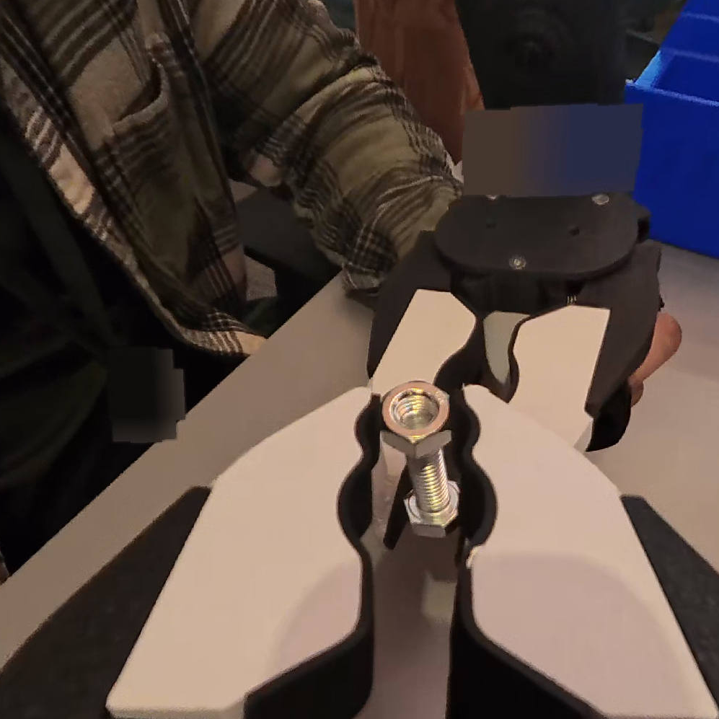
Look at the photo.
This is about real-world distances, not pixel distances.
1. Length of the straight line joining the spot at (643, 210) and the spot at (160, 294)? Reply in plain English.
Just about 32.5 cm.
2. Length of the straight line joining the spot at (91, 624) and the spot at (545, 1)? Reply in plain English.
Just about 17.4 cm.
3. Length of the straight line joining the spot at (306, 282) and the spot at (392, 583)? Reply in plain English.
Just about 29.5 cm.
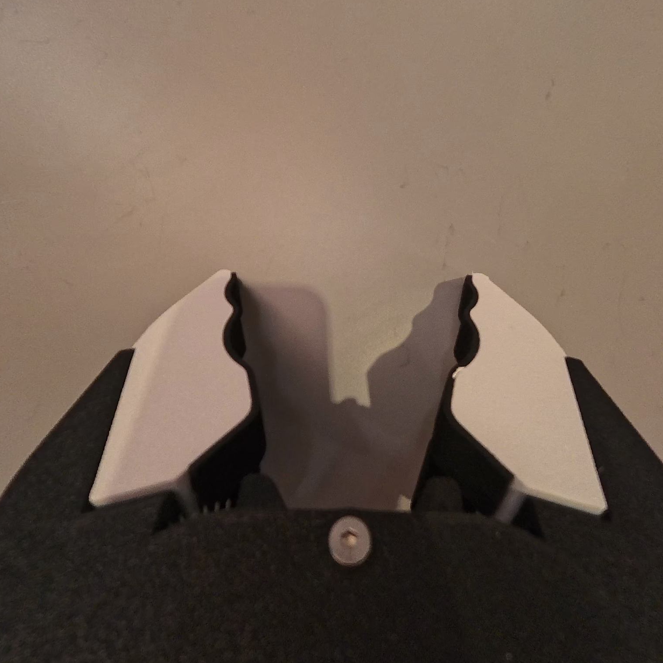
4. Length of the straight line joining the spot at (3, 526) and the spot at (222, 139)? Reply in plain English.
Just about 14.4 cm.
5. Length of the straight line joining the spot at (24, 628) and the spot at (635, 45)? Reply in plain English.
Just about 26.2 cm.
6. Length of the straight line joining the spot at (8, 299) and the spot at (547, 109)? Reply in plain English.
Just about 24.1 cm.
